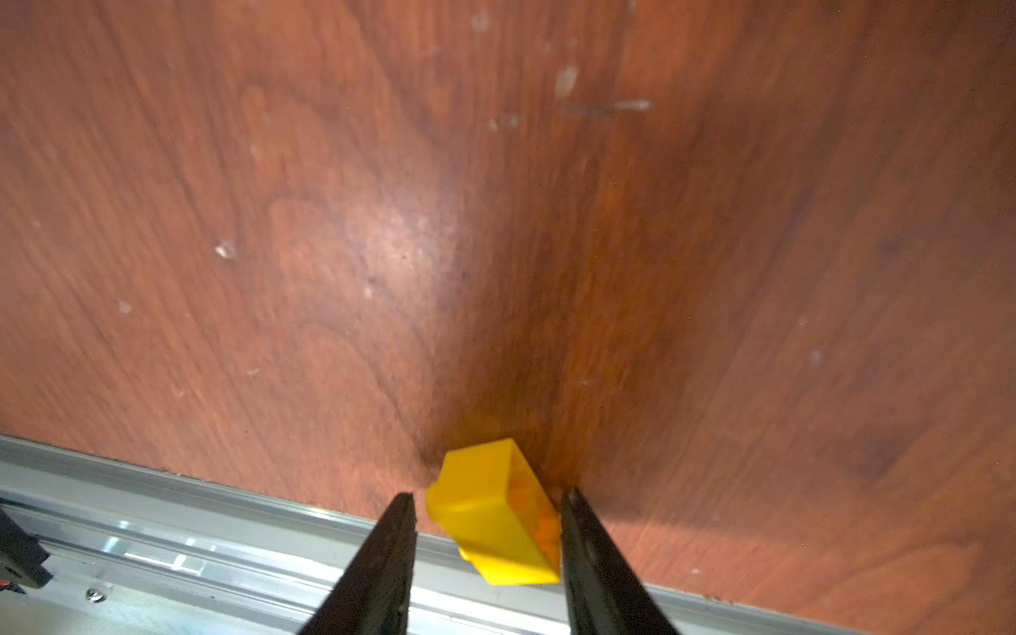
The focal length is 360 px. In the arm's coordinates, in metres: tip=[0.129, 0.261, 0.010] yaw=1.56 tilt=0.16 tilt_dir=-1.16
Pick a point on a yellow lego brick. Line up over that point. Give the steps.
Yellow lego brick: at (490, 523)
Going straight down, the gripper lands at: (492, 515)
Gap right in the picture ≈ 0.001 m
Gap up in the picture ≈ 0.014 m, ignoring height (the point only appears below the landing spot because of the viewpoint)
Picture right, in the arm's axes = (cos(yaw), sin(yaw)) = (cos(1.56), sin(1.56)) = (0.011, 1.000)
Picture up, in the arm's axes = (-sin(yaw), cos(yaw)) = (-1.000, 0.011)
Move = gap right × picture right + gap up × picture up = 0.001 × (0.011, 1.000) + 0.014 × (-1.000, 0.011) = (-0.014, 0.001) m
New position = tip + move = (0.129, 0.261) + (-0.014, 0.001) = (0.115, 0.262) m
Distance to move = √((-0.014)² + 0.001²) = 0.014 m
Already lined up (within 0.02 m)? 0.014 < 0.02, so yes
